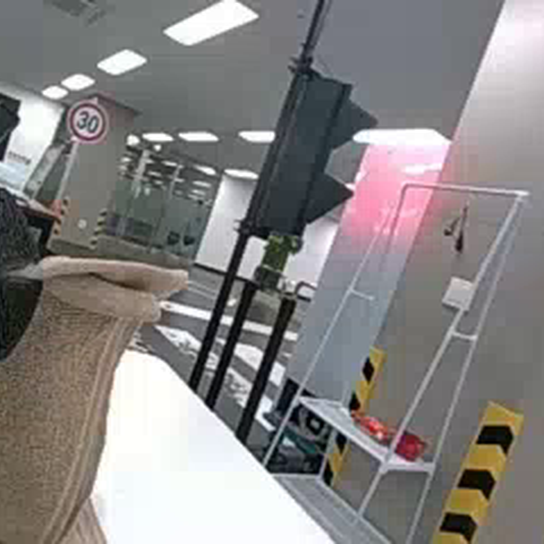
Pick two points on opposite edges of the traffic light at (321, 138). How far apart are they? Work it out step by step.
Actual size ≈ 69.5 cm
Opposite edges: (289, 231), (342, 81)
Size in pixels = √((342 − 289)² + (231 − 81)²) = 159 px
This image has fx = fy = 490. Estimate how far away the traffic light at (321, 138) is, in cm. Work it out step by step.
Distance = focal length × actual size / size in pixels = 490 × 69.5 / 159 = 214.2 cm
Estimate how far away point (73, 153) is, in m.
7.817
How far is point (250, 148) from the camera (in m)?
7.472
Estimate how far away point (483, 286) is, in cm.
200.9
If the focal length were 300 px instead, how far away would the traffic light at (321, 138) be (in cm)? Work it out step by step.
Distance = focal length × actual size / size in pixels = 300 × 69.5 / 159 = 131.1 cm
